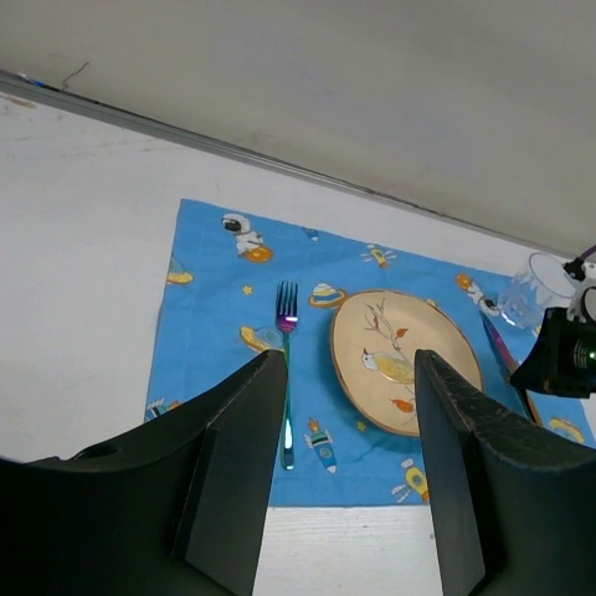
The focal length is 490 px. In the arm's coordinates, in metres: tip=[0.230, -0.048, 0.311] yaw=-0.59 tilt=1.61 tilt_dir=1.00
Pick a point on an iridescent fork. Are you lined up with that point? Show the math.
Iridescent fork: at (289, 291)
Spot straight below the gripper: (191, 574)
Offset right in the picture ≈ 0.044 m
Offset up in the picture ≈ 0.300 m
Picture right, in the arm's axes = (cos(yaw), sin(yaw)) = (cos(-0.59), sin(-0.59)) = (0.831, -0.556)
Picture up, in the arm's axes = (-sin(yaw), cos(yaw)) = (0.556, 0.831)
Move = offset right · picture right + offset up · picture up = 0.044 · (0.831, -0.556) + 0.300 · (0.556, 0.831) = (0.203, 0.225) m
Goal = tip + move = (0.230, -0.048) + (0.203, 0.225) = (0.433, 0.177) m
Length of the move = √(0.203² + 0.225²) = 0.303 m
Lined up (within 0.02 m)? 0.303 ≥ 0.02, so no
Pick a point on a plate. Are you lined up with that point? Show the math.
Plate: at (380, 325)
Spot straight below the gripper: (191, 574)
Offset right in the picture ≈ 0.159 m
Offset up in the picture ≈ 0.285 m
Picture right, in the arm's axes = (cos(yaw), sin(yaw)) = (cos(-0.59), sin(-0.59)) = (0.831, -0.556)
Picture up, in the arm's axes = (-sin(yaw), cos(yaw)) = (0.556, 0.831)
Move = offset right · picture right + offset up · picture up = 0.159 · (0.831, -0.556) + 0.285 · (0.556, 0.831) = (0.291, 0.148) m
Goal = tip + move = (0.230, -0.048) + (0.291, 0.148) = (0.521, 0.100) m
Length of the move = √(0.291² + 0.148²) = 0.326 m
Lined up (within 0.02 m)? 0.326 ≥ 0.02, so no
